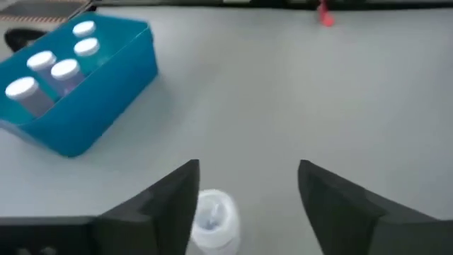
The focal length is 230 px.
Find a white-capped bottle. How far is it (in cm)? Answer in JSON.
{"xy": [66, 74], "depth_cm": 24.8}
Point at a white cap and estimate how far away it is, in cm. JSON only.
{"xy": [43, 59], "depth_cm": 26.4}
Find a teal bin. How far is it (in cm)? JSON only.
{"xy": [66, 130], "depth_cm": 23.2}
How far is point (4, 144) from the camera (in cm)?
27.8
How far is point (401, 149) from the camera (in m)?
0.220
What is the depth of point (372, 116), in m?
0.247
